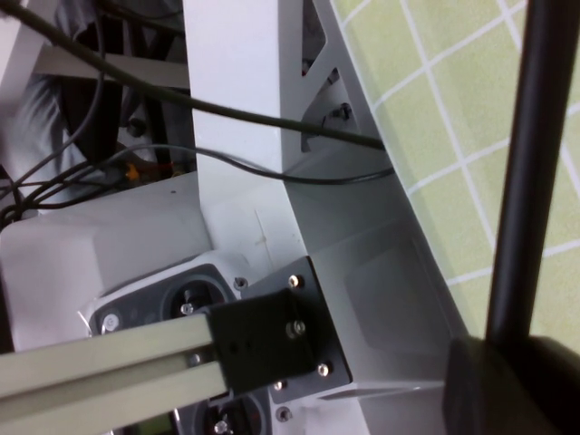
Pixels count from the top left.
**How far does point (579, 298) lie from the point of view of this shot? No need to be exact.**
~21 cm.

**How far away from the viewer does point (459, 13) sit? No need to be exact.**
~23 cm.

**Does point (497, 168) sit beyond the 33 cm mark from the camera? Return a boolean.**
False

